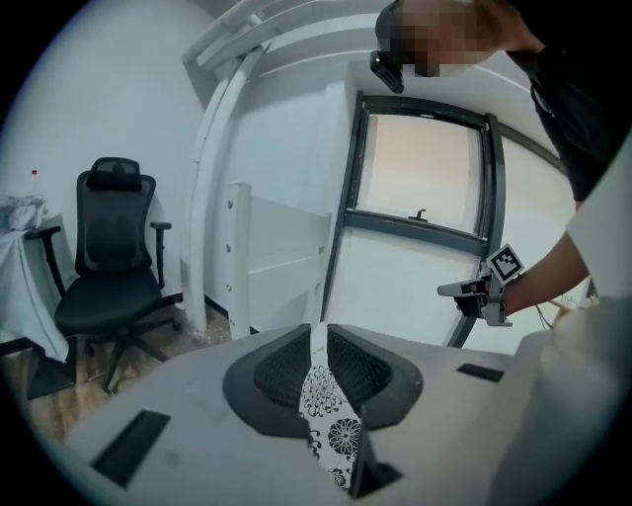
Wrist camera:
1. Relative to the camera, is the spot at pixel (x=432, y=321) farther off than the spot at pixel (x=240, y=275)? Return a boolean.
True
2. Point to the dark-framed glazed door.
(x=351, y=198)
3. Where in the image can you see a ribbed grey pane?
I can't answer that: there isn't a ribbed grey pane in the photo.
